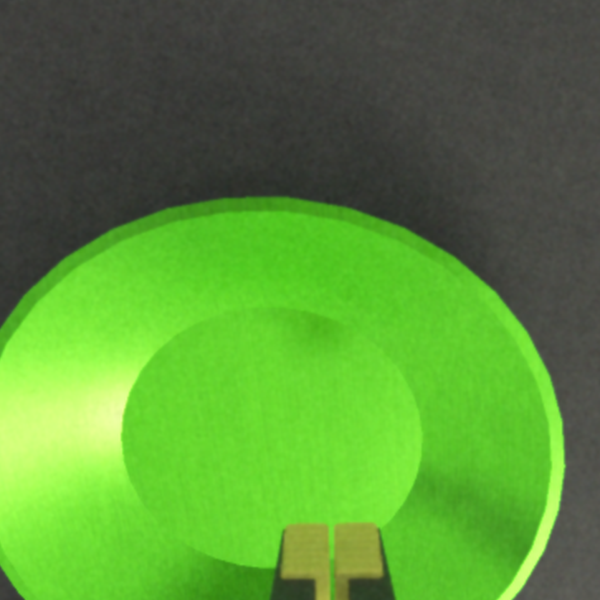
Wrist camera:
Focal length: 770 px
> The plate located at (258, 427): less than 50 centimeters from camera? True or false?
true
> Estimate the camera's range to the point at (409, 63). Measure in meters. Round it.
0.18 meters
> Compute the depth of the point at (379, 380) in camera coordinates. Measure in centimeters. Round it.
20 centimeters
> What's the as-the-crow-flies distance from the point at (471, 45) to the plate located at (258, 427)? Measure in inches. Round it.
4 inches
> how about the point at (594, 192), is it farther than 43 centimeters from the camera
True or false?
false
